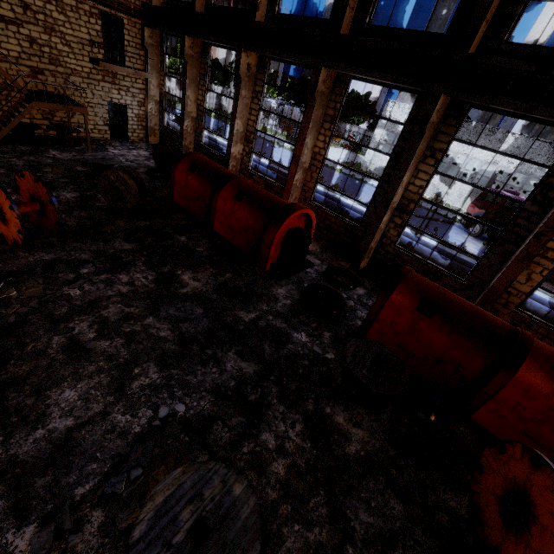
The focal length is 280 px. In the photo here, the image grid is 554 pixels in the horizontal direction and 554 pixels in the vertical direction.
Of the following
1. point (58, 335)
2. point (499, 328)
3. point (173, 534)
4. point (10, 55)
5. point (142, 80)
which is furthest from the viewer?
point (142, 80)

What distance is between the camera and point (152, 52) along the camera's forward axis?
1734cm

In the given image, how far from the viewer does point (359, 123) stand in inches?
2303

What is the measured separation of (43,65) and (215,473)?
68.6 feet

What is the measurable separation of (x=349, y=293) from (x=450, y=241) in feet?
47.2

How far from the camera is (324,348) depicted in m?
7.59

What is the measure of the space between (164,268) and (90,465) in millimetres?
5630

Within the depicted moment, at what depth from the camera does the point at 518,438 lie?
20.3 ft

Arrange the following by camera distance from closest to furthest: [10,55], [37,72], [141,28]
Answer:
[10,55], [37,72], [141,28]

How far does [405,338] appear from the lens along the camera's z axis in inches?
287

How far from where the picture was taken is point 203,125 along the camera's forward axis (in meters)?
17.0

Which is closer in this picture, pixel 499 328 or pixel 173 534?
pixel 173 534

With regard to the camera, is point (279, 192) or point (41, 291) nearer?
point (41, 291)

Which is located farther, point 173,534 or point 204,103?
point 204,103

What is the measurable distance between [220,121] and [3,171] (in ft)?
115

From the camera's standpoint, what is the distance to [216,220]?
36.5 ft

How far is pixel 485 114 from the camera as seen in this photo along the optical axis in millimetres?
39906

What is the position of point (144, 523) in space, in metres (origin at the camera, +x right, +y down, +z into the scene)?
(-1.61, 3.01, 3.38)

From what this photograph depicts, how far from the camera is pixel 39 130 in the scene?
15.8m

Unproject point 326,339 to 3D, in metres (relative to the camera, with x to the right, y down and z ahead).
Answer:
(1.42, 1.79, 7.89)

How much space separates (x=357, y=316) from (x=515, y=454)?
5.02 metres

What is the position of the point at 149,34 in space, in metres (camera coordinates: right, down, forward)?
(-7.72, -14.68, 16.75)

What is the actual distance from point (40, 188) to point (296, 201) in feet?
32.1
